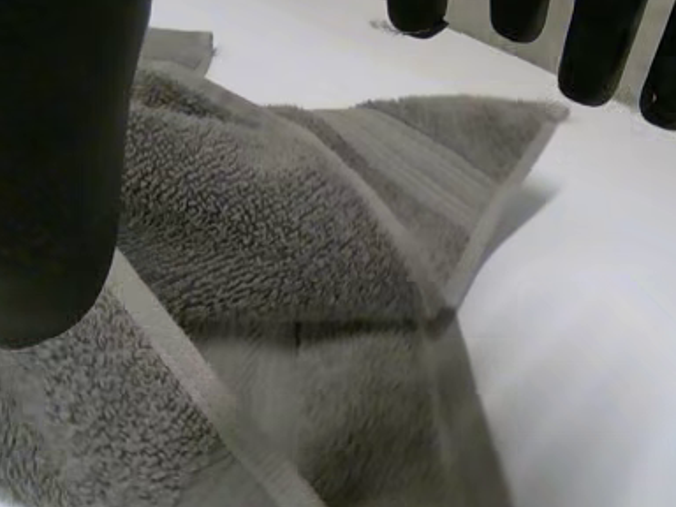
Operator: Pick the farther one: the spot at <254, 90> or the spot at <486, 14>. Reply in plain English.
Robot: Farther: the spot at <486, 14>
Operator: In three-dimensional space, how far apart are the spot at <486, 14> and the spot at <539, 289> in mm? Reply in plain English.
Robot: About 427 mm apart.
Operator: depth of the spot at <597, 159>
(in mm) Reply in plain English.
Robot: The spot at <597, 159> sits about 513 mm away.
Operator: Please verify whether the lens is less than 1200 mm from the spot at <659, 2>.
Robot: yes
Operator: How far away does the spot at <486, 287> sit from the point where this was shot in mm? Reply in plain English.
Robot: It's 351 mm away.
Operator: hey which is further back, the spot at <539, 289> or the spot at <602, 448>
Reply in plain English.
Robot: That would be the spot at <539, 289>.
